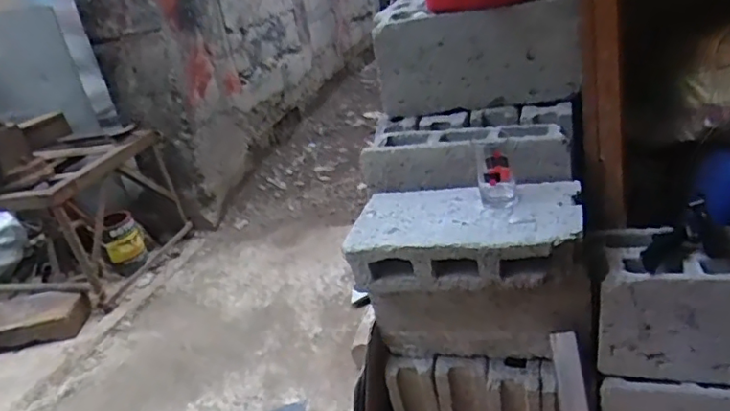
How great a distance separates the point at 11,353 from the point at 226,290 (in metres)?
0.729

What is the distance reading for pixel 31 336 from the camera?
84.47 inches

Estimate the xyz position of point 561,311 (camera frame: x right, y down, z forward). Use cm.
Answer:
(35.9, 19.4, 103.2)

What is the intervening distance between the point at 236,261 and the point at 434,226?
1.728 meters

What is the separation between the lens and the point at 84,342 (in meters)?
2.106

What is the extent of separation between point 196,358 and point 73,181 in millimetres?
800

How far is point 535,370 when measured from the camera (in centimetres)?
105.0

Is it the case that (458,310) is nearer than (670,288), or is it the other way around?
(670,288)

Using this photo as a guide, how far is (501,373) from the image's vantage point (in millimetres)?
1066

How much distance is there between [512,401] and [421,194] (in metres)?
0.435

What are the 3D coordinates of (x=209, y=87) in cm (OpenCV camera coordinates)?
(-72.3, -55.2, 279.6)

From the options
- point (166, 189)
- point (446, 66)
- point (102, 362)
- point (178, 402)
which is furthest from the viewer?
point (166, 189)

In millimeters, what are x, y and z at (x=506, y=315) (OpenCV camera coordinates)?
(263, 204, 1058)

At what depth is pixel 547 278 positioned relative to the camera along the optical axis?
92.9cm

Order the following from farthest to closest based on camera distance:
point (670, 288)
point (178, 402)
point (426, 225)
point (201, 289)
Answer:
point (201, 289) → point (178, 402) → point (426, 225) → point (670, 288)

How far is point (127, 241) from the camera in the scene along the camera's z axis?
8.053 feet

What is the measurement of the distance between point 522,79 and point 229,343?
1335 millimetres

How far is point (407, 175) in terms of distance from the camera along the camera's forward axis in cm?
113.4

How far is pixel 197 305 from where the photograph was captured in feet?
7.418

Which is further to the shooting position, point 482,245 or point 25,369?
point 25,369

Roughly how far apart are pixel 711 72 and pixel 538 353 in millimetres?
604

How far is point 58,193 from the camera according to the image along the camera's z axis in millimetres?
2132

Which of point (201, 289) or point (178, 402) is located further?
point (201, 289)
